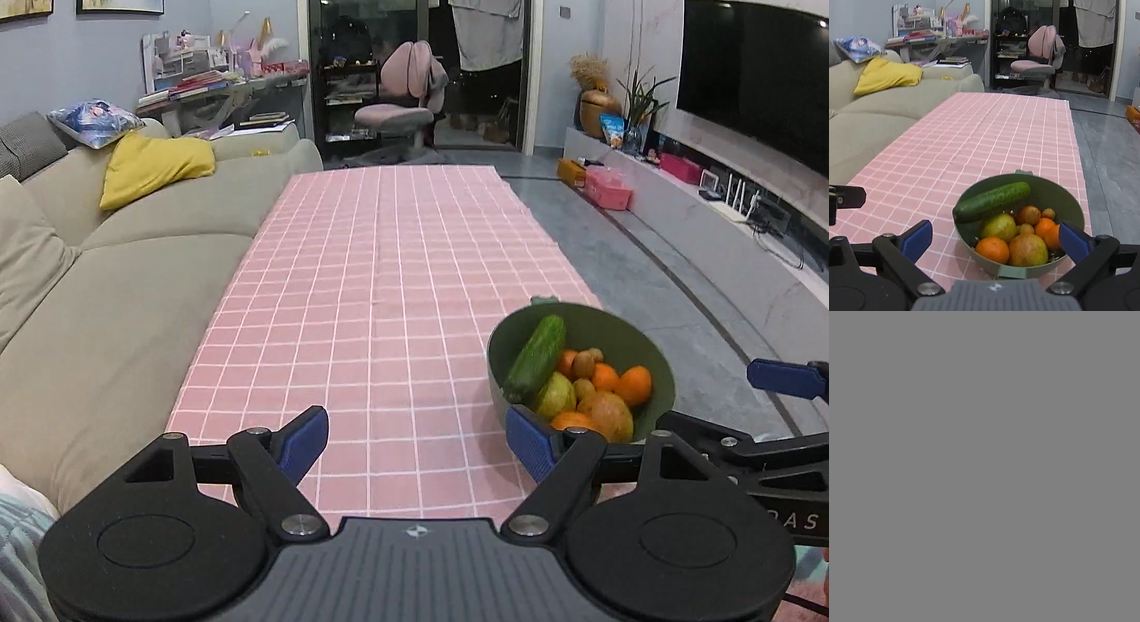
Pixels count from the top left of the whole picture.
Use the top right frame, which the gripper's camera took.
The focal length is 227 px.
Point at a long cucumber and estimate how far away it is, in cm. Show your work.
Location: (992, 202)
Opposite edges: (988, 190), (995, 214)
Size in the image = √((995 − 988)² + (214 − 190)²) = 25 px
Actual size ≈ 3.7 cm
Depth = focal length × actual size ÷ size in the image = 227 × 3.7 ÷ 25 = 33.6 cm
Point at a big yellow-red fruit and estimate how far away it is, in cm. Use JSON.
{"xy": [1027, 250], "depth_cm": 29.9}
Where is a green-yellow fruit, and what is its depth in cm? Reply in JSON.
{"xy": [999, 226], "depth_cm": 33.2}
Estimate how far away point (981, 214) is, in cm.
31.8
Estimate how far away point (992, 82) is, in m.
2.801
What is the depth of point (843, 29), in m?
1.173
